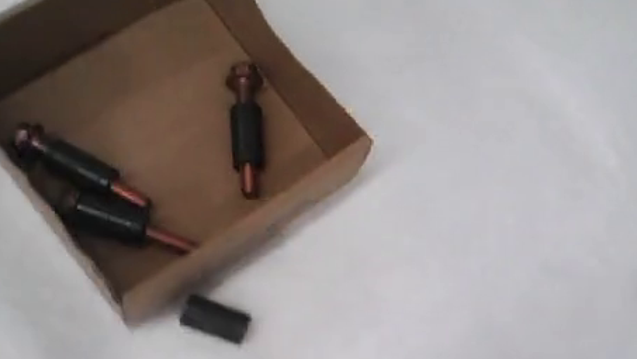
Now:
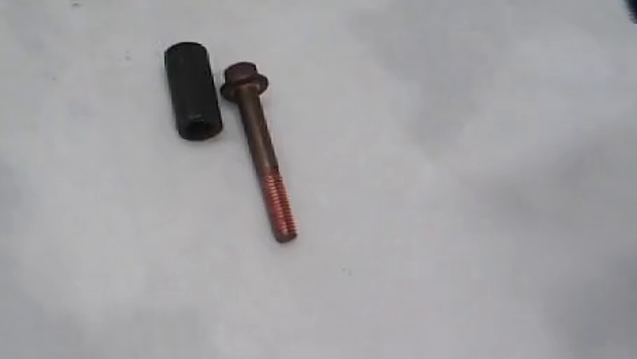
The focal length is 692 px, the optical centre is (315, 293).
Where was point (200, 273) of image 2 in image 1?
out of view
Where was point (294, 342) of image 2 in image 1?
out of view
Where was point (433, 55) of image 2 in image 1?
[490, 300]
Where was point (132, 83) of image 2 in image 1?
out of view
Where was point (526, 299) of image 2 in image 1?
out of view
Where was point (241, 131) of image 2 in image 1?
out of view
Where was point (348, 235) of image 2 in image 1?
out of view
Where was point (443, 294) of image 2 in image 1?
out of view
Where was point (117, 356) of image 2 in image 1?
out of view
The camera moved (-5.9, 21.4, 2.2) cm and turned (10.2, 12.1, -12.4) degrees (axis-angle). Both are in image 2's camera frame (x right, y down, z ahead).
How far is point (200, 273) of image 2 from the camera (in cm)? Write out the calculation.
Match in image 1: out of view, so can't triangulate
Depth ≈ 26.7 cm
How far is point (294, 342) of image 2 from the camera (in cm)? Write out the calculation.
Match in image 1: out of view, so can't triangulate
Depth ≈ 27.5 cm
